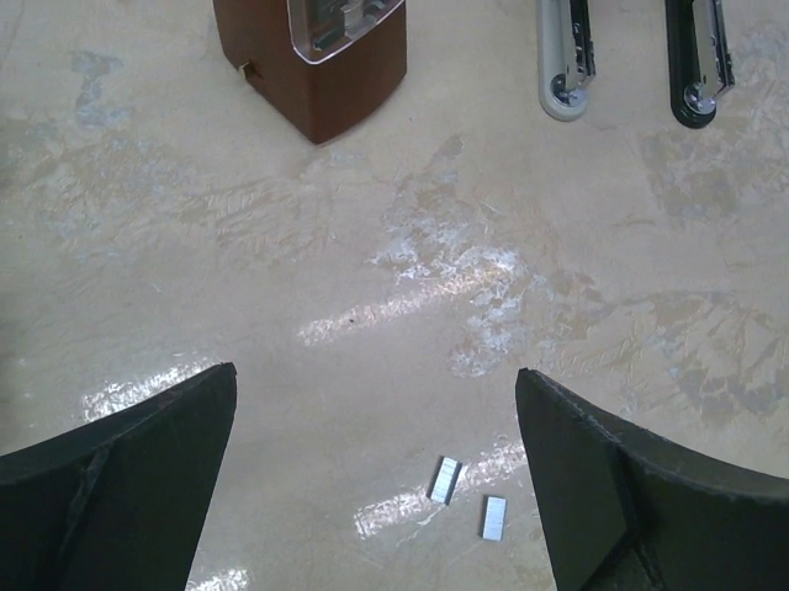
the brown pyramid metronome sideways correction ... Left by 3.4cm
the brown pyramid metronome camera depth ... 26.6cm
